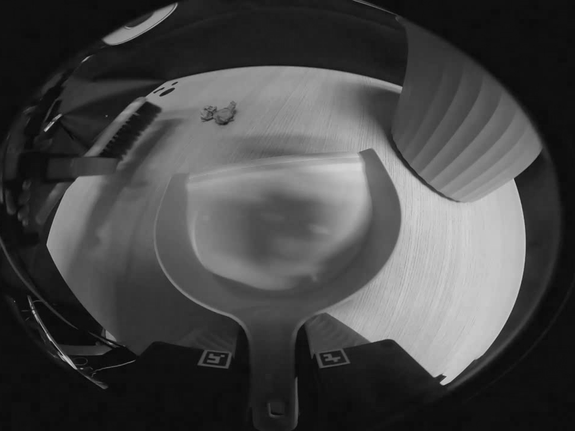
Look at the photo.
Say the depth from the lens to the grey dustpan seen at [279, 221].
17.4cm
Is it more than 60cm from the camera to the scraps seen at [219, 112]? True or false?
false
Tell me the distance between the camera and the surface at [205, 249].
16.8cm
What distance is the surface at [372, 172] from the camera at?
16.2cm
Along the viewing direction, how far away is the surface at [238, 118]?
26.2cm
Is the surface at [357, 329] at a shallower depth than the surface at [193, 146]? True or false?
true
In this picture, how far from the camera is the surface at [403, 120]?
16.2cm
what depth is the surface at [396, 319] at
13.2cm
